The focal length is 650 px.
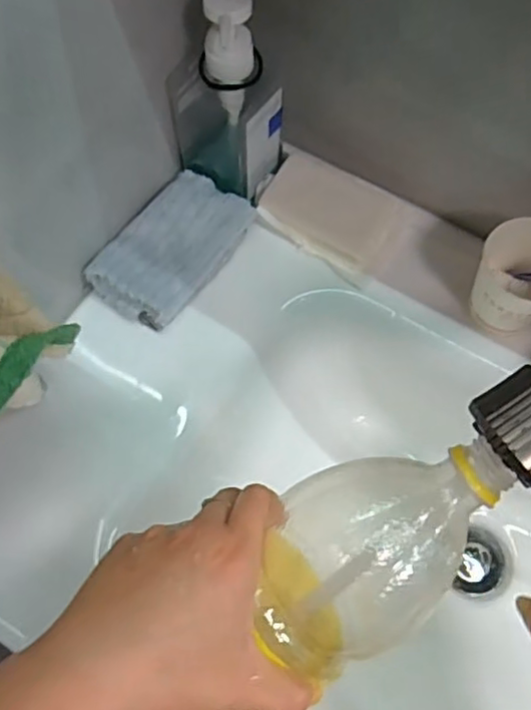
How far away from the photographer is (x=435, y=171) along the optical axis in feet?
1.96

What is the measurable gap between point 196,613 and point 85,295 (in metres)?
0.34

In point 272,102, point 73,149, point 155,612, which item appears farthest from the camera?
point 272,102

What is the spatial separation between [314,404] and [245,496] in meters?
0.30

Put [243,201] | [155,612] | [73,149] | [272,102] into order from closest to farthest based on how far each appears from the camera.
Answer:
[155,612] → [73,149] → [272,102] → [243,201]

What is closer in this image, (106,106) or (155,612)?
(155,612)

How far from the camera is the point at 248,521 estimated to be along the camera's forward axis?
30.0 centimetres

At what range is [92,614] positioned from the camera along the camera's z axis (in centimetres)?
26.5

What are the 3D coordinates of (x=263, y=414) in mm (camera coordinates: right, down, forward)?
(-1, 52, 571)

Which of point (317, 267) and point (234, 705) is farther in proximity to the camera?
point (317, 267)

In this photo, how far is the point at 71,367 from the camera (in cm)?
51.8

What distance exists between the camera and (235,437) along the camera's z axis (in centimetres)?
55.6

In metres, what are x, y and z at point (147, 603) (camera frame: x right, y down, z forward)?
(-0.047, 0.100, 0.266)

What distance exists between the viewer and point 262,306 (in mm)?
582

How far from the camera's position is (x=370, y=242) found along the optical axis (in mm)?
569

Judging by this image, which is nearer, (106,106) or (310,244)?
(106,106)

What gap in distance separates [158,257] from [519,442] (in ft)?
1.16

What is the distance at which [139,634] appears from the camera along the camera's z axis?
25.6 centimetres

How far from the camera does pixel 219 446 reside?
54.9 cm

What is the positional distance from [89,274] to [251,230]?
14.4 centimetres

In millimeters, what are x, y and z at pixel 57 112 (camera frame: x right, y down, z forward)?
(-134, -156, 416)

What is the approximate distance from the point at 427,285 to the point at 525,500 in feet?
0.77

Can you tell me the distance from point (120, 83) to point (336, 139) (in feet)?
0.74
